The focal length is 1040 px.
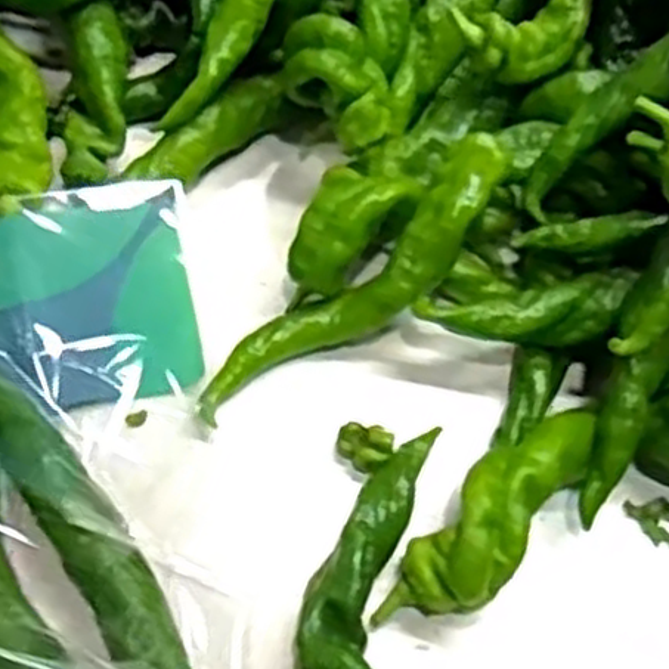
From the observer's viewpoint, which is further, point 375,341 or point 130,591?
point 375,341

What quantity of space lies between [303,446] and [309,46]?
19.3cm

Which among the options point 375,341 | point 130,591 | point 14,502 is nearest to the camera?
point 130,591

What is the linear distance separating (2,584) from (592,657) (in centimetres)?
25.9

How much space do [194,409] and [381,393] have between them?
0.091 meters

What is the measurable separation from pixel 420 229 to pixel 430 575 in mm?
158

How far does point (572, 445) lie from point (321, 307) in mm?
132

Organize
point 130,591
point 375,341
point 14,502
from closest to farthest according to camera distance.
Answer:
point 130,591
point 14,502
point 375,341

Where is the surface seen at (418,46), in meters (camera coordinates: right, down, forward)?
(0.043, -0.150, 0.570)

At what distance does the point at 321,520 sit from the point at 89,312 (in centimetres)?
15.1

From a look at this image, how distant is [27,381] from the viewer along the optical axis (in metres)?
0.472

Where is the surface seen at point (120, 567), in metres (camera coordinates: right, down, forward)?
(-0.088, 0.096, 0.418)

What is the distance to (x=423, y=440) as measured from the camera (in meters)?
0.499

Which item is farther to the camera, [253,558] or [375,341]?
[375,341]

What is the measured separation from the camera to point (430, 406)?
1.676 feet

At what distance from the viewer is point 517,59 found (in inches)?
21.26

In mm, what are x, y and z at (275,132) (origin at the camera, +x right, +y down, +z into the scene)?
(-33, -110, 584)

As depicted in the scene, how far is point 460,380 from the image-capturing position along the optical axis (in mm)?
524

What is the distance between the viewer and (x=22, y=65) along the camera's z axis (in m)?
0.531

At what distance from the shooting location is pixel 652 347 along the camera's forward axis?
46.6 centimetres

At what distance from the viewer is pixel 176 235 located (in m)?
0.524

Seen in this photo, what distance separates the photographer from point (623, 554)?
49.1cm

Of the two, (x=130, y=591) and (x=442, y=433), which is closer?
(x=130, y=591)
